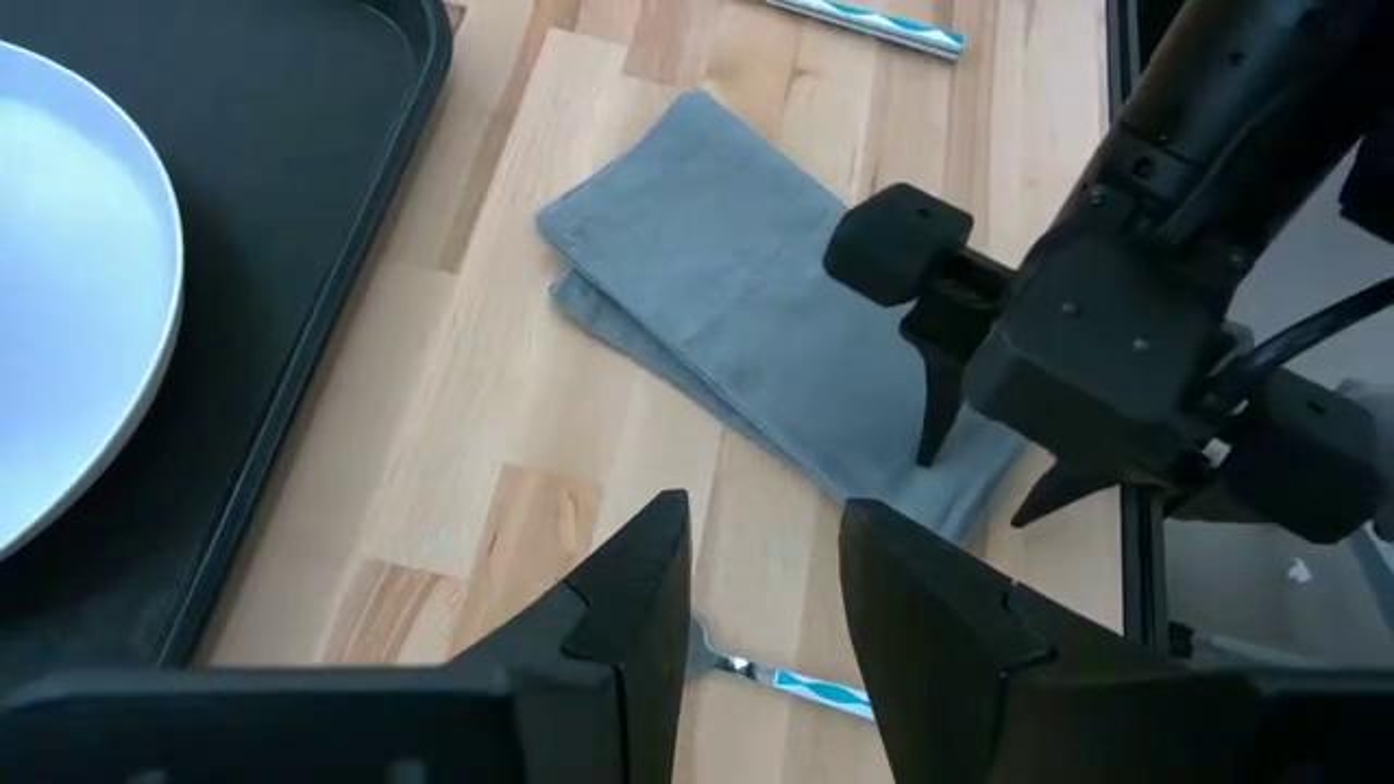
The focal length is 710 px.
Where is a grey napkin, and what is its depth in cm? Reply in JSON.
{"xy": [689, 231], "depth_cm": 33.8}
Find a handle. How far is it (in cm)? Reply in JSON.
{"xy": [824, 693], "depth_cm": 27.6}
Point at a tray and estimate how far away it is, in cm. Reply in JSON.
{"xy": [277, 90], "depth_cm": 33.8}
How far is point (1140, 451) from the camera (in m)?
0.21
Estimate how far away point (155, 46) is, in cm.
33.7
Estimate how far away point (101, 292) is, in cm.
28.8
